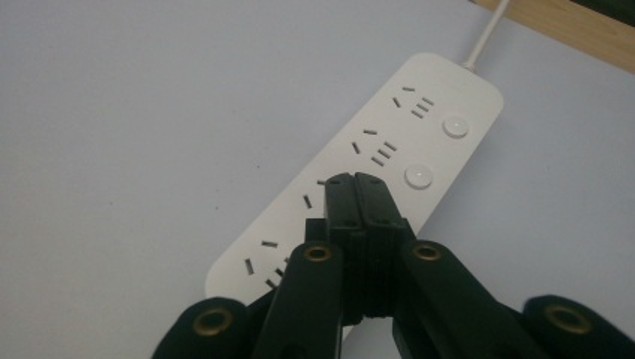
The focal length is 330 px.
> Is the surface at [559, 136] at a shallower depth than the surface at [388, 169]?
no
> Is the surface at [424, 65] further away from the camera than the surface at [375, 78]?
no
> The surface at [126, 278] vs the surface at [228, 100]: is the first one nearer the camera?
yes
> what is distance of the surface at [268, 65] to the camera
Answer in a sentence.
From where the picture was taken, the surface at [268, 65] is about 24.5 cm away.
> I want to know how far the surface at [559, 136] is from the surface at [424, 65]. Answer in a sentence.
A straight line from the surface at [559, 136] to the surface at [424, 65] would be 11.1 cm long.
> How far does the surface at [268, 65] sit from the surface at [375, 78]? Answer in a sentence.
The 3D distance between the surface at [375, 78] and the surface at [268, 65] comes to 8.0 cm.
